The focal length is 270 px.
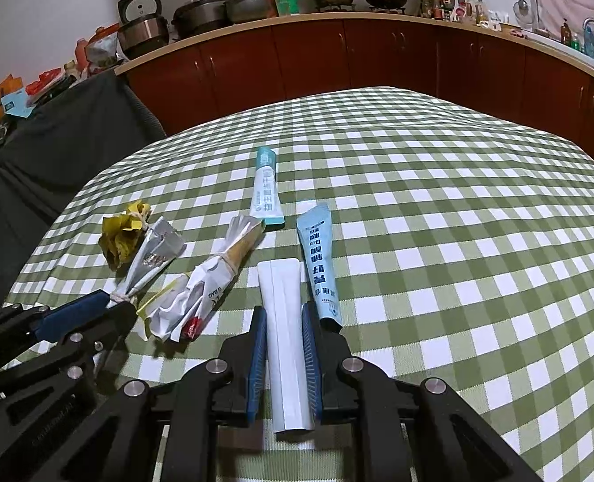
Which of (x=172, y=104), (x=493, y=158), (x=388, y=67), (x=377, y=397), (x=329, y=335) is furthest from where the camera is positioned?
(x=388, y=67)

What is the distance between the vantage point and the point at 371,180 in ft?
0.67

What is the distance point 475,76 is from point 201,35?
144.7cm

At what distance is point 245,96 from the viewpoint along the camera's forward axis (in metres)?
1.14

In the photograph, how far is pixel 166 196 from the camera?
23.0 centimetres

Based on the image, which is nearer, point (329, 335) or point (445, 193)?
point (329, 335)

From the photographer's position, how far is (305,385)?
99 mm

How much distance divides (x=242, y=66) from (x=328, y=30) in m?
0.48

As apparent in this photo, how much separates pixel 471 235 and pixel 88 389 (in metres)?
0.21

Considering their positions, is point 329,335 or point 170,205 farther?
point 170,205

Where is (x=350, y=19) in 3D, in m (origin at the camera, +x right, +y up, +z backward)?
(0.289, 1.137, -1.022)

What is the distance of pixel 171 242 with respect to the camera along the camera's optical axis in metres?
0.17

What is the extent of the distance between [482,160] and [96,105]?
4.488 feet

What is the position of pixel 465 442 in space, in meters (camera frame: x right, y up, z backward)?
(0.044, -0.051, -0.045)

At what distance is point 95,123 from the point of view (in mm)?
899

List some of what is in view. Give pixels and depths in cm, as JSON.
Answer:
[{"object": "flat white sachet", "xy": [282, 304], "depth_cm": 12.8}, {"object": "silver wrapper", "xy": [154, 255], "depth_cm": 16.0}, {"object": "yellow wrapper", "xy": [123, 233], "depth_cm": 16.4}]

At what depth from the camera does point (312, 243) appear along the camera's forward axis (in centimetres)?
14.5

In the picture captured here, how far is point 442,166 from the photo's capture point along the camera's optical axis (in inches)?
8.20
